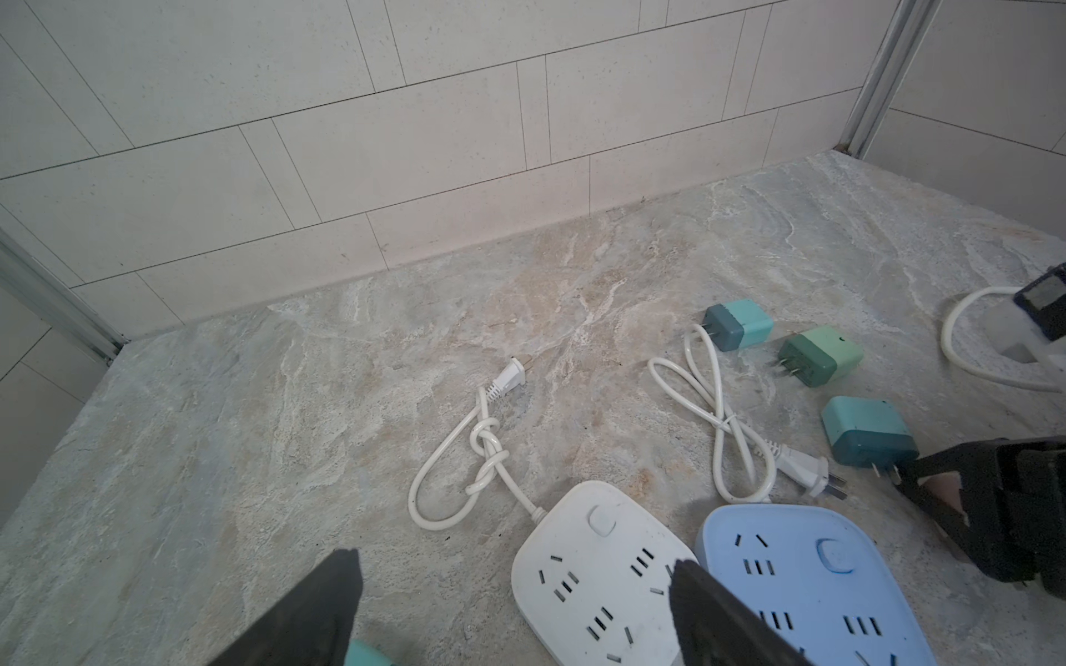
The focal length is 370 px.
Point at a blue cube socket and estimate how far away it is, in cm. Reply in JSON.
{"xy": [738, 324], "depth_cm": 35.1}
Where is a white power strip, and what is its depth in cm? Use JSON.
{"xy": [597, 556], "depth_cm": 23.3}
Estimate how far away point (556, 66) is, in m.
0.470
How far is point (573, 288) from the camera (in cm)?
46.0
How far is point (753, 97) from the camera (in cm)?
55.7
